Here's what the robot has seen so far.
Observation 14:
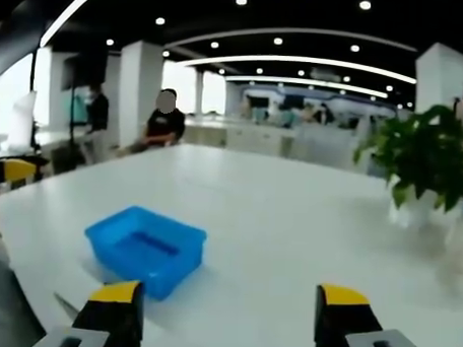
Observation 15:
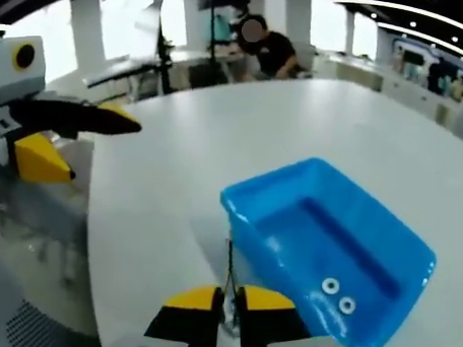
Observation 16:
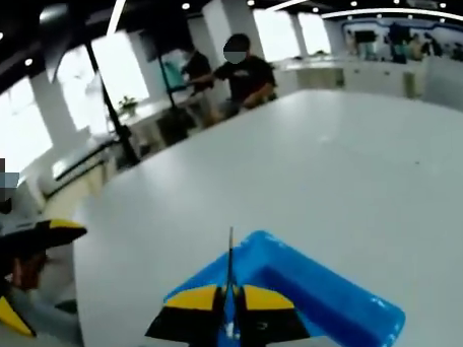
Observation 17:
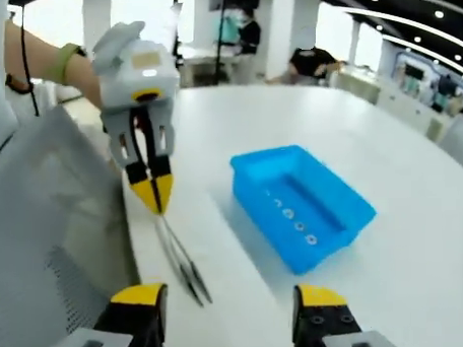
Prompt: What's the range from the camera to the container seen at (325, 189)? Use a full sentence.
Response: The range from the camera to the container seen at (325, 189) is 0.29 meters.

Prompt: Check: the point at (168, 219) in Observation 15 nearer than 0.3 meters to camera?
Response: yes

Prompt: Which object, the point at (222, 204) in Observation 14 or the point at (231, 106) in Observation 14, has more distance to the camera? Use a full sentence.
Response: Between the point at (231, 106) in Observation 14 and the point at (222, 204) in Observation 14, the one that lies farther from the camera is the point at (231, 106) in Observation 14.

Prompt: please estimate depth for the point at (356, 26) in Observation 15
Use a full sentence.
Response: The estimated depth of the point at (356, 26) in Observation 15 from the camera is 3.89 meters.

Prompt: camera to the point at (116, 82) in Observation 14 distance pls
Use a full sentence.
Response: The camera is separated from the point at (116, 82) in Observation 14 by 3.76 meters.

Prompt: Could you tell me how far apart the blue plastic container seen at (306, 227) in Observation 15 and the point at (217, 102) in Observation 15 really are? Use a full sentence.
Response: The Euclidean distance from the blue plastic container seen at (306, 227) in Observation 15 to the point at (217, 102) in Observation 15 measures 0.45 meters.

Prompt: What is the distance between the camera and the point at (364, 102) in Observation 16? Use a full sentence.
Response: From the look of it, the point at (364, 102) in Observation 16 is 0.68 meters from the camera.

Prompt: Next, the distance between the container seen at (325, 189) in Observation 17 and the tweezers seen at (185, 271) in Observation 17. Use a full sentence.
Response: The Euclidean distance from the container seen at (325, 189) in Observation 17 to the tweezers seen at (185, 271) in Observation 17 measures 0.21 meters.

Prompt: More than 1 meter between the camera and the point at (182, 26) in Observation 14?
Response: yes

